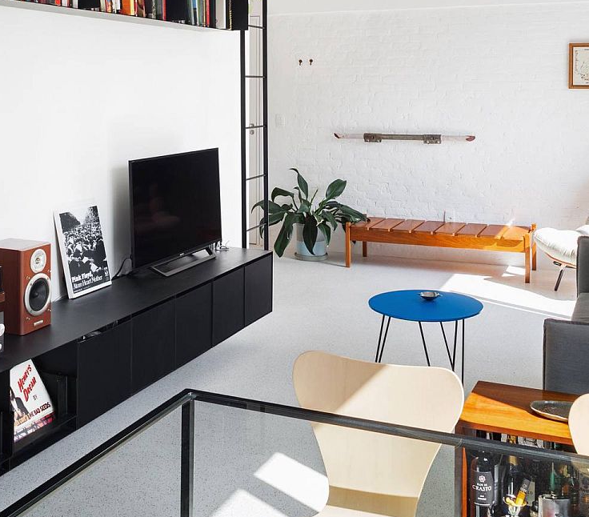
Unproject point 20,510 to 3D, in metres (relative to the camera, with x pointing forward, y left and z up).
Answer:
(1.25, 0.39, -0.36)

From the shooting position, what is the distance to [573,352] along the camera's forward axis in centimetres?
299

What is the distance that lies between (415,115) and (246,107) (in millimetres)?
2445

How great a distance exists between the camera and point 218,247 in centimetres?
520

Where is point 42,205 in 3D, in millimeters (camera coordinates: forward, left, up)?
(3974, 1195, 253)

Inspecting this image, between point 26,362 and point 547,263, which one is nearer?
point 26,362

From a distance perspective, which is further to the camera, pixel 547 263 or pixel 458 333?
pixel 547 263

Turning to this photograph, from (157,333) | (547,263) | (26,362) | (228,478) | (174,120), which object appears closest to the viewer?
(228,478)

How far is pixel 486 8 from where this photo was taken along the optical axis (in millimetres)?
7233

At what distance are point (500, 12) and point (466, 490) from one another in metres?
6.15

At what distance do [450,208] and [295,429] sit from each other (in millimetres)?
6219

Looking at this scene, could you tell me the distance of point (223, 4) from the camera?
4.96 m

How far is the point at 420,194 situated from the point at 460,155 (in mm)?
502

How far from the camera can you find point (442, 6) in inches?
291

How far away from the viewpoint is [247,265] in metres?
4.91

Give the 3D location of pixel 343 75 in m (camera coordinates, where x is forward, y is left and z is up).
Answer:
(7.83, -0.46, 1.71)

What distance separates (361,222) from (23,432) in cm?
466

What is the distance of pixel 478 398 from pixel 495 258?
473cm

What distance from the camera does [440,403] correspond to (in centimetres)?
220

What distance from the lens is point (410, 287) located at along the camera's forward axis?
6.68 metres

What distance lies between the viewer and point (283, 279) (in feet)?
22.6

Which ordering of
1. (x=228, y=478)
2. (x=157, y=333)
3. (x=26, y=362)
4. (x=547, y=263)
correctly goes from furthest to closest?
(x=547, y=263)
(x=157, y=333)
(x=26, y=362)
(x=228, y=478)
